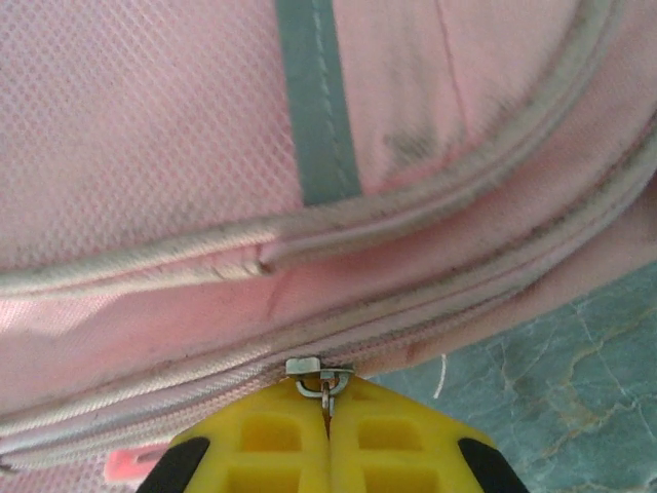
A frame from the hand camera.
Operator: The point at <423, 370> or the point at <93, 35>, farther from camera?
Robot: The point at <423, 370>.
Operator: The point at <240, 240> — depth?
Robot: About 0.079 metres.
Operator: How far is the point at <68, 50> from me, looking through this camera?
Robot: About 0.085 metres.
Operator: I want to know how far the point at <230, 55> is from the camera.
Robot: About 0.083 metres.
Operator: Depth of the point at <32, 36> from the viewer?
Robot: About 0.084 metres.
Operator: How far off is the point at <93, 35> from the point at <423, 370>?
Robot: About 0.140 metres.
